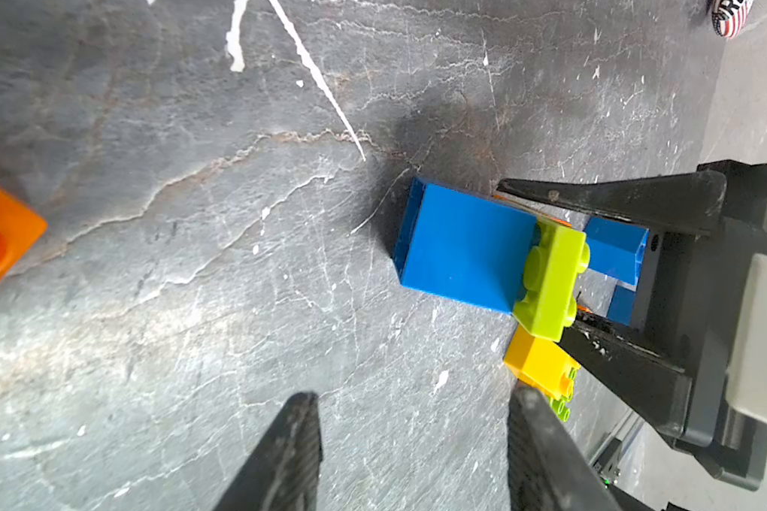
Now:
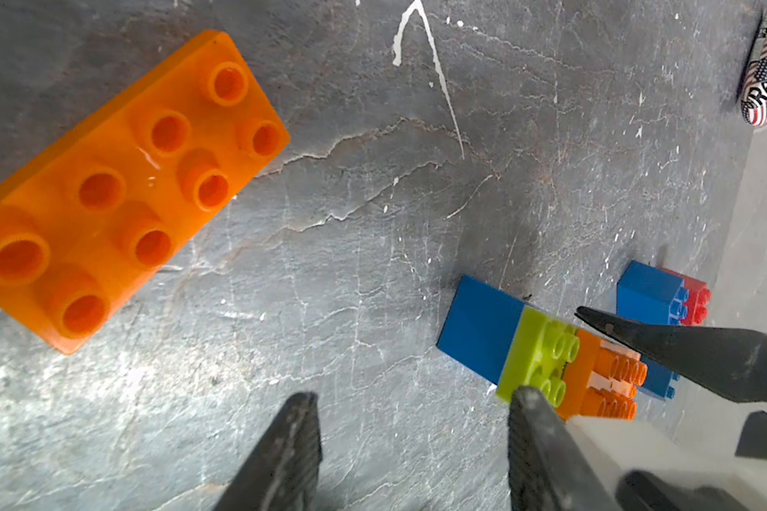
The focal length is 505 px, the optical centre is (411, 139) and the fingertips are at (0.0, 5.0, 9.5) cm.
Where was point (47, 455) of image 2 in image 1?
out of view
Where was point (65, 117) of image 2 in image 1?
out of view
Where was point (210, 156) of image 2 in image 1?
out of view
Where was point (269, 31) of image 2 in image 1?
out of view
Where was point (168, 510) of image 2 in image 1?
out of view
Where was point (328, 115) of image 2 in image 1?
[132, 161]
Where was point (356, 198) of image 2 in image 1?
[206, 250]
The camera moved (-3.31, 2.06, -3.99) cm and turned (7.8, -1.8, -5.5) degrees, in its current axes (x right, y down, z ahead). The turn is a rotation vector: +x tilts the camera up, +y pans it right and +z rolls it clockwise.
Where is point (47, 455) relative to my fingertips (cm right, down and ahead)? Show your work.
In image 1: out of view, so can't triangulate
Estimated depth ≈ 11.0 cm
Right of the camera ≈ -7.9 cm
Down from the camera ≈ 6.5 cm
From the fingertips = (right, down, depth) - fingertips = (-7.9, 6.5, 11.0) - (0.0, 5.0, 9.5) = (-7.9, 1.5, 1.5) cm
Between the fingers? no
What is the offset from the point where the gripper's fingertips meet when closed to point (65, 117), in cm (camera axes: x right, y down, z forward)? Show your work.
In image 1: out of view, so can't triangulate
Estimated depth ≈ 10.1 cm
Right of the camera = (x - centre x) * depth / focal length = (65 - 411) * 10.1 / 505 = -6.9 cm
Down from the camera = (y - centre y) * depth / focal length = (117 - 139) * 10.1 / 505 = -0.4 cm
From the fingertips = (right, down, depth) - fingertips = (-6.9, -0.4, 10.1) - (0.0, 5.0, 9.5) = (-6.9, -5.4, 0.6) cm
Between the fingers? no
